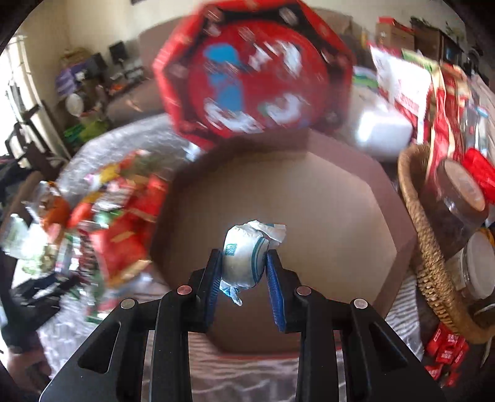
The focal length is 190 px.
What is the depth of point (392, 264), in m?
0.149
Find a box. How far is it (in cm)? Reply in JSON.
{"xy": [278, 216], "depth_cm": 21.4}
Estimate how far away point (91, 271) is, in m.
0.191
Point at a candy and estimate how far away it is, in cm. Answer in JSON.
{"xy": [244, 259], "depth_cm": 11.0}
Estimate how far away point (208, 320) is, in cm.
6.6
